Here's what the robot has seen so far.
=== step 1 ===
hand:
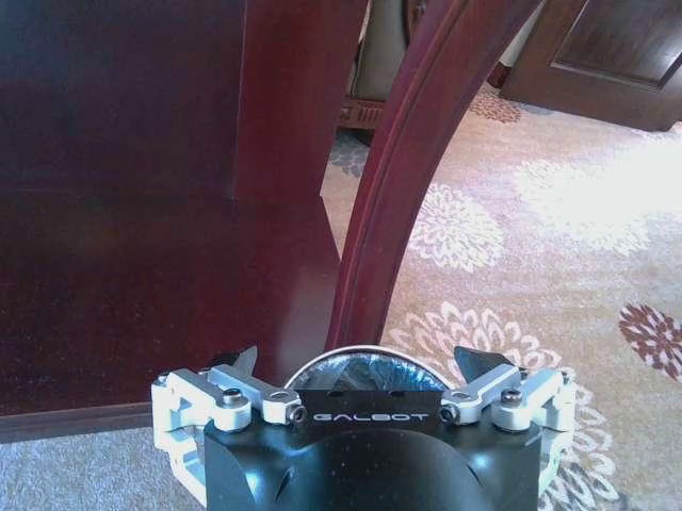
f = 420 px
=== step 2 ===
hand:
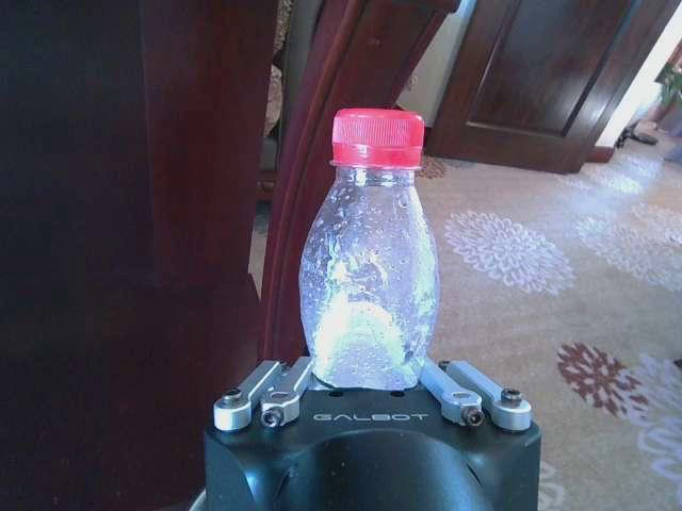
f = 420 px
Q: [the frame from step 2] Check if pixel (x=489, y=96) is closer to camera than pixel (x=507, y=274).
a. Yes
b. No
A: b.
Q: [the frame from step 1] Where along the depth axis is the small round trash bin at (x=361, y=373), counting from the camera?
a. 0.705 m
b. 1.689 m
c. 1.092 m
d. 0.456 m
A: d.
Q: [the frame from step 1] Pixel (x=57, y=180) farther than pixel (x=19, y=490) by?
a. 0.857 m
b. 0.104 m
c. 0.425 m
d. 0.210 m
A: d.
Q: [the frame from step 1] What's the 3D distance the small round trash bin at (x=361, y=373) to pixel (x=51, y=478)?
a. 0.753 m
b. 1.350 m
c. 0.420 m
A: c.
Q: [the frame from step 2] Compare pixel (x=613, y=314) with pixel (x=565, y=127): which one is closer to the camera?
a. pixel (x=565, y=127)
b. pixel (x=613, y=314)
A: b.
